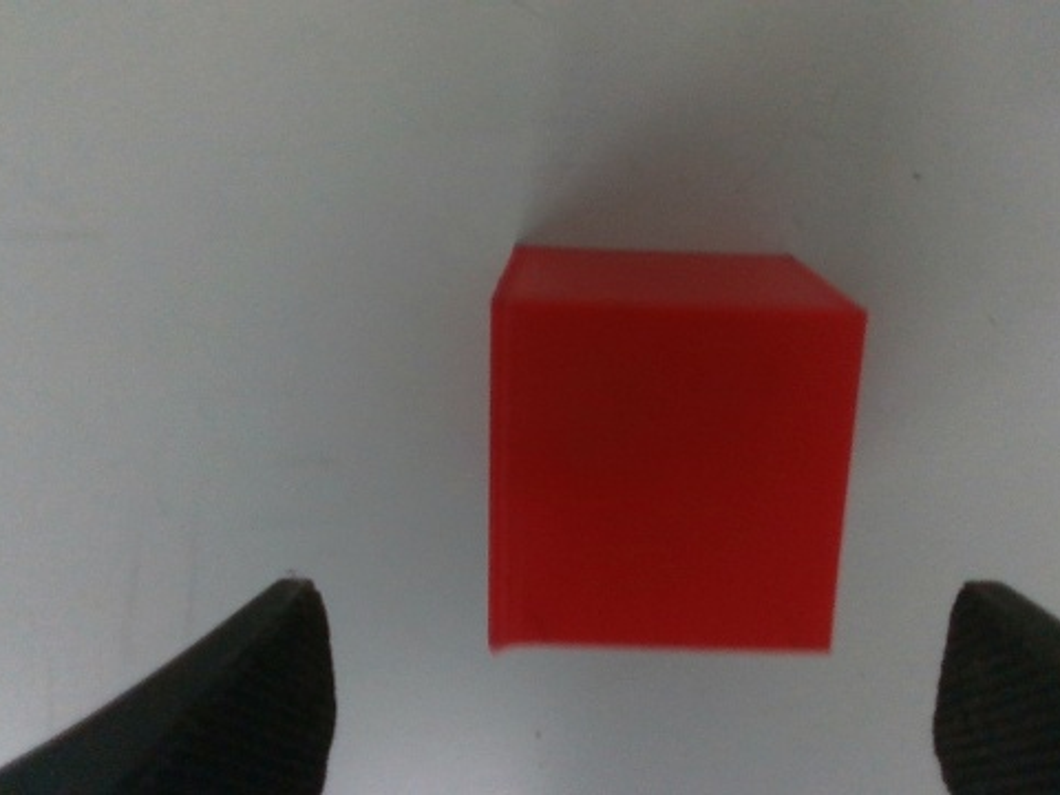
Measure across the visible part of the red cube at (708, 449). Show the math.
Actual size ≈ 5.0 cm
Edges: (492, 447), (852, 451)
Apparent size = sqrt((852 - 492)^2 + (451 - 447)^2) = 360 px
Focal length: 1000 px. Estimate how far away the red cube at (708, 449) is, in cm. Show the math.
Depth = focal length * actual size / apparent size = 1000 * 5.0 / 360 = 13.9 cm
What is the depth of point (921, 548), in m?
0.190
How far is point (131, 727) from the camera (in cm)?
8.3
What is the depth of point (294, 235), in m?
0.170
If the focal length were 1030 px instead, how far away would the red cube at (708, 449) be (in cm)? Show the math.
Depth = focal length * actual size / apparent size = 1030 * 5.0 / 360 = 14.3 cm
